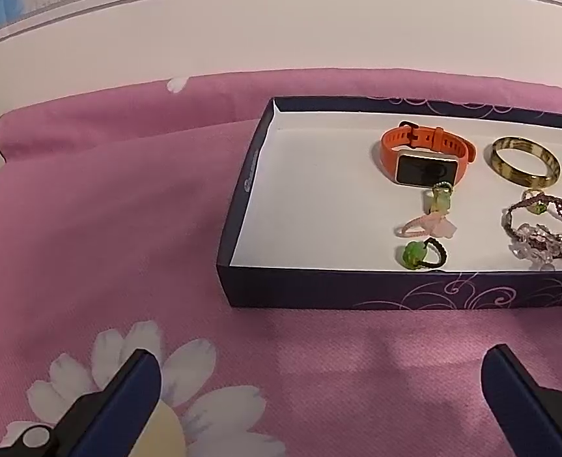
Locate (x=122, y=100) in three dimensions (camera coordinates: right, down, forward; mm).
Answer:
(-173, -137, 394)

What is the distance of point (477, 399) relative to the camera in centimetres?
15.0

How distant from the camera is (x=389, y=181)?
271mm

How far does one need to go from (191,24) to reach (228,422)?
357 millimetres

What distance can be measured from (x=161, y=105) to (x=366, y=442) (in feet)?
1.180

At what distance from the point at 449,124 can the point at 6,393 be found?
14.51 inches

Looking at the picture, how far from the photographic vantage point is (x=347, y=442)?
0.477ft

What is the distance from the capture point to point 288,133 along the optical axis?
1.071ft

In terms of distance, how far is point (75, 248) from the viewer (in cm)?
25.6

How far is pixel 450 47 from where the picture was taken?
34.1 centimetres

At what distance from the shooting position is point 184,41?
0.370 metres

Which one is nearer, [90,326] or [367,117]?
[90,326]

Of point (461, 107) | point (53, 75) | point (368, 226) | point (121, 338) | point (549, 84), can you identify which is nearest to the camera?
point (121, 338)

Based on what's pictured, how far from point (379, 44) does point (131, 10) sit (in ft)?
0.839

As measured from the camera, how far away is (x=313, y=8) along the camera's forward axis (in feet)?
1.112

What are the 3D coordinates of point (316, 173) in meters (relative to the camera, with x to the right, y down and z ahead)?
(0.025, -0.040, 0.284)

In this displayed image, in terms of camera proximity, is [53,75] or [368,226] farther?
[53,75]

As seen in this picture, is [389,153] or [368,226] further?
[389,153]

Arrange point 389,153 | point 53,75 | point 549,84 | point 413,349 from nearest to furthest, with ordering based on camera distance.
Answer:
point 413,349
point 389,153
point 549,84
point 53,75

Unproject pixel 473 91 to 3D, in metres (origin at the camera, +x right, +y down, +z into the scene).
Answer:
(0.185, -0.136, 0.344)

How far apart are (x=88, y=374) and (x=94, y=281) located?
0.067 meters

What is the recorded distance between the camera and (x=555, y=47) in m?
0.315

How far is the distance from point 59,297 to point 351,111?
25.9cm
